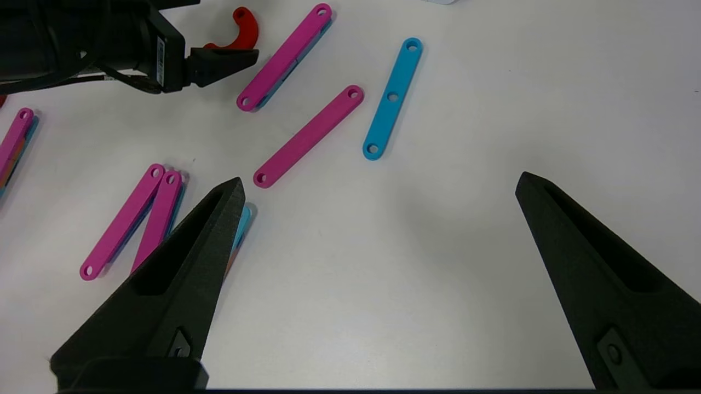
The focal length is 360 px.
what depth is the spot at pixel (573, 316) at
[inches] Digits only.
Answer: 3.6
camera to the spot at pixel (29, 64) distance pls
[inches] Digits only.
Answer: 8.6
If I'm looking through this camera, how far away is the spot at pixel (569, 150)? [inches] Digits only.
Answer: 10.9
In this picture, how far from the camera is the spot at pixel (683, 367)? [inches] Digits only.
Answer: 2.6
